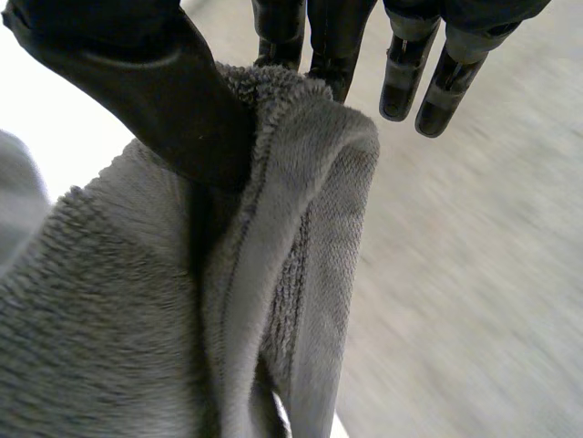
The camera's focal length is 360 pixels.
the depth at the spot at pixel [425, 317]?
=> 52.8 cm
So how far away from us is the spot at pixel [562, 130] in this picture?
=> 50.4 cm
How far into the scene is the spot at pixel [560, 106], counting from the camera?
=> 51.0 cm
